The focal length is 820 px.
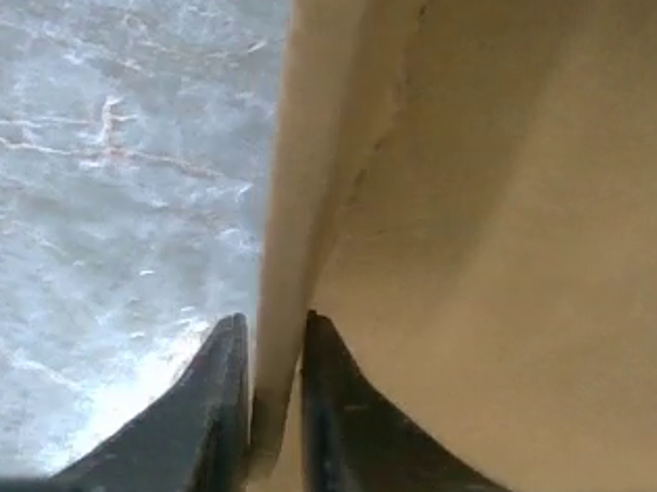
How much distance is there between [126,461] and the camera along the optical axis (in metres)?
0.085

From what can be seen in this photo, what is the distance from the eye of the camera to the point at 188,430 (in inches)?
3.74

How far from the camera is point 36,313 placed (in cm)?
23.0

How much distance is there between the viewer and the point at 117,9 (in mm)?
248

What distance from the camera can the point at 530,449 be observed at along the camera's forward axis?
0.785ft

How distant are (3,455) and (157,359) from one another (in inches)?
1.98

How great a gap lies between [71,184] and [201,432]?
0.160 meters

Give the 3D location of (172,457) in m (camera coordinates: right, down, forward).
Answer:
(-0.017, 0.023, 0.087)

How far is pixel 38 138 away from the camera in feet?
0.788

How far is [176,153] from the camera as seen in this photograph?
0.239 m

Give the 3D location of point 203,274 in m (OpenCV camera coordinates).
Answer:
(-0.036, 0.008, 0.233)

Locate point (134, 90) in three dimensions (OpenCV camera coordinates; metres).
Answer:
(-0.058, -0.047, 0.243)

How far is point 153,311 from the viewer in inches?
9.08

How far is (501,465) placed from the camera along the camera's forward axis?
236 mm
